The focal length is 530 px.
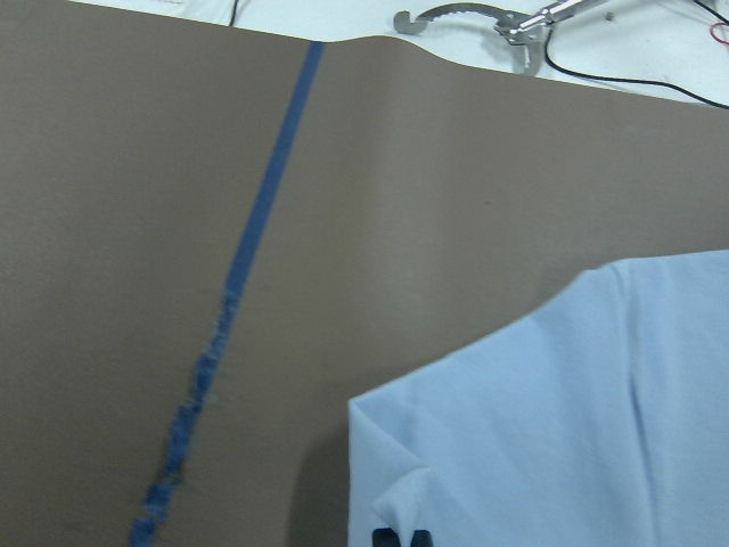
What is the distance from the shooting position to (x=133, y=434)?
219mm

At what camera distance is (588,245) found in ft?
0.946

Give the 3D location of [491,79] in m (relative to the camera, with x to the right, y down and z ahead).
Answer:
(0.083, -0.130, 0.349)

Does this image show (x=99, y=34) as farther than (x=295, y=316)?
Yes

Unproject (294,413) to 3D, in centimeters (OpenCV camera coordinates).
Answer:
(-3.1, 5.9, 23.0)

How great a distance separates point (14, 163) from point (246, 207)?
127 millimetres

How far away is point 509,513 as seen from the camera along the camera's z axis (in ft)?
0.693

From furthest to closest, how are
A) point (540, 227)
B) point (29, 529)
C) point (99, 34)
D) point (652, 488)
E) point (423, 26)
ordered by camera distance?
1. point (423, 26)
2. point (99, 34)
3. point (540, 227)
4. point (652, 488)
5. point (29, 529)

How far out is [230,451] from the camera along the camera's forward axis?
0.219 meters

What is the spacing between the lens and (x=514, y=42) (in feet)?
1.771

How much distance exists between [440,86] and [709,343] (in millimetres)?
213

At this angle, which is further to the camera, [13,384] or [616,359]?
[616,359]

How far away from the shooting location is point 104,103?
30.9cm

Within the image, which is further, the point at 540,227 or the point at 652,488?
the point at 540,227

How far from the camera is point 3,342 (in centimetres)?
23.3

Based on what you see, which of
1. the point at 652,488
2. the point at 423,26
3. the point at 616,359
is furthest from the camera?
the point at 423,26

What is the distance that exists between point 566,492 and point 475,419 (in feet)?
0.153

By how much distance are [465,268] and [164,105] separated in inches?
7.84

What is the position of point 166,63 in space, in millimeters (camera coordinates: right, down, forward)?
(-123, -133, 330)

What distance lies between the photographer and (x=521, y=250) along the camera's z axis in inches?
11.15

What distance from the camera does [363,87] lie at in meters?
0.334

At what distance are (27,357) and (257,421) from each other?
105 mm

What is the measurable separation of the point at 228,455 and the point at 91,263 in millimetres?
117
